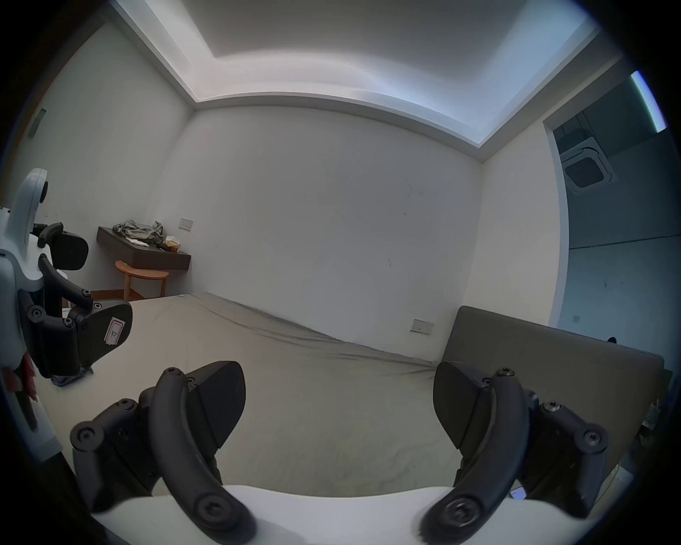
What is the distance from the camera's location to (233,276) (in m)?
1.457

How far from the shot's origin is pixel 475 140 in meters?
1.318

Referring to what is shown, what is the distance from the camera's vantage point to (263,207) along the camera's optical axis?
4.773 feet

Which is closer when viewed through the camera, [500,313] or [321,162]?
[500,313]

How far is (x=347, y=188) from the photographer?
1.445 m

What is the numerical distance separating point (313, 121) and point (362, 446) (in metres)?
2.134

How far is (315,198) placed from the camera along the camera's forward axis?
144.8 centimetres

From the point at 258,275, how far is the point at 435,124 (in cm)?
192.8

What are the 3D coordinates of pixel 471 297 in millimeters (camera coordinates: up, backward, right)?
(-185, -1317, 999)

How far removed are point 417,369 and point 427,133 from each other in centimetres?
189.5

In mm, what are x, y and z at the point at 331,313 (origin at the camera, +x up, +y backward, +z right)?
(-292, -1441, -66)

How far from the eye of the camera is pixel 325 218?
144.7 cm

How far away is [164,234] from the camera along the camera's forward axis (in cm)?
143.9

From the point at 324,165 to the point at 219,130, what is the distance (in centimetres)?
124.2

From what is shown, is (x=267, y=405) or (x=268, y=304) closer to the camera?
(x=267, y=405)

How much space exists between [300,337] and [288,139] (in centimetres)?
158.8

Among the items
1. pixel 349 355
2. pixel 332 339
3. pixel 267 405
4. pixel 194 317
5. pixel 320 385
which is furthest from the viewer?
pixel 332 339

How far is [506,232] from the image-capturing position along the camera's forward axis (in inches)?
41.95

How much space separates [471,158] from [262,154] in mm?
1906

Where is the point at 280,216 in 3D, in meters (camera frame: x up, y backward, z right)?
(0.428, -1.452, -0.455)

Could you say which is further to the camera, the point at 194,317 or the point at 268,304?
the point at 268,304

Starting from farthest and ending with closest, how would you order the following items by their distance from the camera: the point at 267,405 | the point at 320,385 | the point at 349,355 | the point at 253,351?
the point at 349,355 > the point at 253,351 > the point at 320,385 > the point at 267,405

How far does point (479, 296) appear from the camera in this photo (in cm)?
122.8
